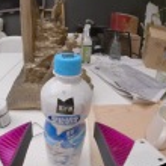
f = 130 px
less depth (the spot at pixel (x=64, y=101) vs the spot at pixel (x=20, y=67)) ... the spot at pixel (x=64, y=101)
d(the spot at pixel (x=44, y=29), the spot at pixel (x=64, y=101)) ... 416 millimetres
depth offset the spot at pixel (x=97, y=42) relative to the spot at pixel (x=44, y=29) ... 1607 millimetres
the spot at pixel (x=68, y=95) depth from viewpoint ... 132 millimetres
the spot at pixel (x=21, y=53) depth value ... 908 millimetres
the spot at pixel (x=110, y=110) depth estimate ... 385 millimetres
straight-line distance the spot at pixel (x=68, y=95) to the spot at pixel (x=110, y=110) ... 280 millimetres
